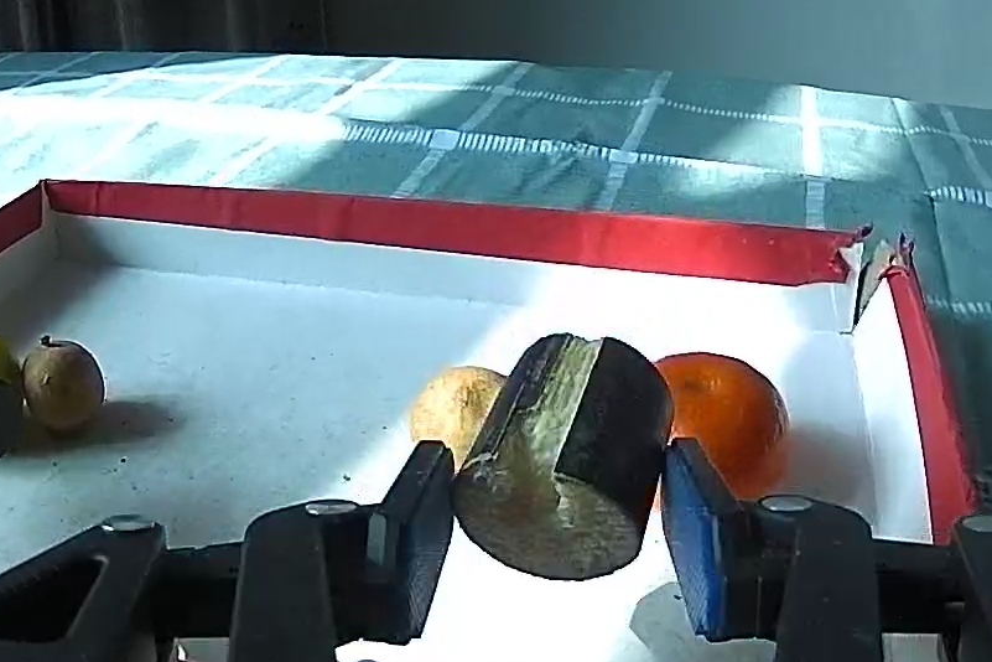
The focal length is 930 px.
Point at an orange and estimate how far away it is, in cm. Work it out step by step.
Pixel: (727, 408)
Edges: (665, 357), (786, 469)
Size in pixels = sqrt((786 - 665)**2 + (469 - 357)**2) = 165 px
True size ~ 4.1 cm
Distance from the camera = focal length * true size / size in pixels = 930 * 4.1 / 165 = 23.1 cm
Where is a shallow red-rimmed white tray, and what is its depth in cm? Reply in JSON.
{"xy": [266, 335], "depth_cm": 29.2}
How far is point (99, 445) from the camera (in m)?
0.237
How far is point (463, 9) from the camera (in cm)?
123.2
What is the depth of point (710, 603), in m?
0.097
